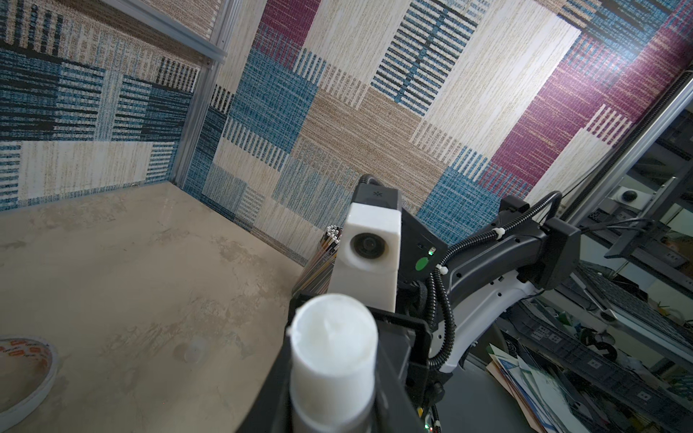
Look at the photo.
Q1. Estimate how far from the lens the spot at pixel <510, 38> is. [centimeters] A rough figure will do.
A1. Looks like 55 cm.

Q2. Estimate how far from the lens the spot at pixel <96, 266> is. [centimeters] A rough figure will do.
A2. Looks like 41 cm.

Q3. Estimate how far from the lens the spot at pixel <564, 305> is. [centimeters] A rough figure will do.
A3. Looks like 65 cm.

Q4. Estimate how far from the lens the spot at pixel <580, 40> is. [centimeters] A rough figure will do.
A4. Looks like 53 cm.

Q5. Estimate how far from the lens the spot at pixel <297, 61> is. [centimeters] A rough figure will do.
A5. Looks like 65 cm.

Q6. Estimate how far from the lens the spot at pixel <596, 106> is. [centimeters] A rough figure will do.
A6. Looks like 56 cm.

